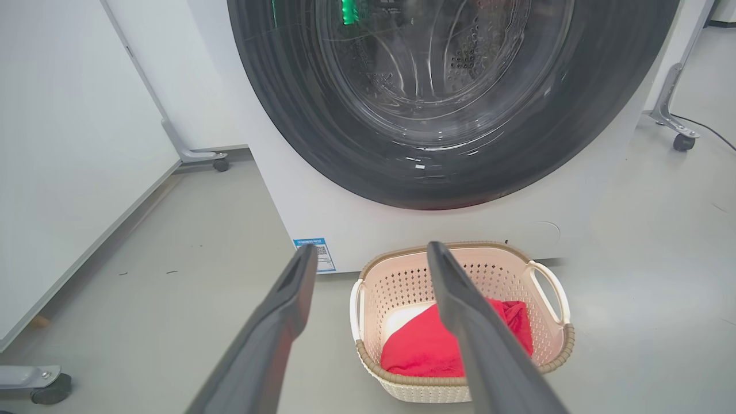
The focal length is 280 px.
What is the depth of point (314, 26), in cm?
32.6
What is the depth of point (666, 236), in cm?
58.4
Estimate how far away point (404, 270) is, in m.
0.48
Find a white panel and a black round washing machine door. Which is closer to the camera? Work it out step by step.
White panel: at (74, 143), depth ≈ 65.4 cm
Black round washing machine door: at (322, 143), depth ≈ 37.5 cm
Compare the depths: 37.5 < 65.4
Closer to the camera: black round washing machine door
